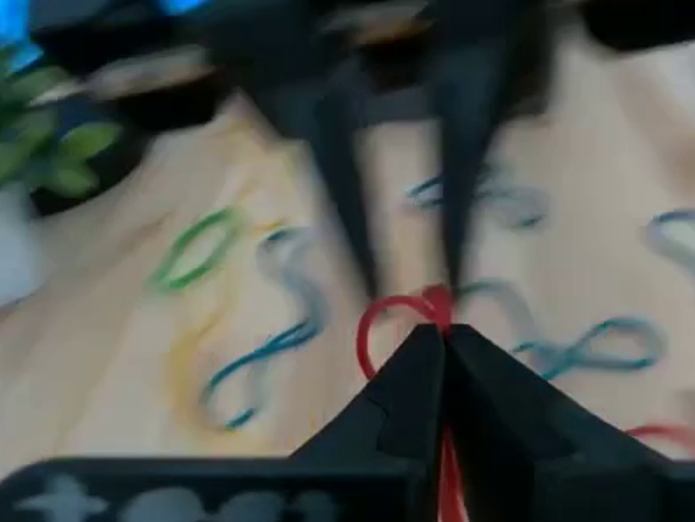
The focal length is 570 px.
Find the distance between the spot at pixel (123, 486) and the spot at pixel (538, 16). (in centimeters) 13.2 centimeters.
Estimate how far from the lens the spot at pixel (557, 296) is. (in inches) 10.9 inches.
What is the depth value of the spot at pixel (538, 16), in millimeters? 130 millimeters.
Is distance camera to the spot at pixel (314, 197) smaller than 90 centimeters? Yes.
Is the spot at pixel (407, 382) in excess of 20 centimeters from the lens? No.
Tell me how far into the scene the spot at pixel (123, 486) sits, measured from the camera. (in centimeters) 3.6 centimeters.
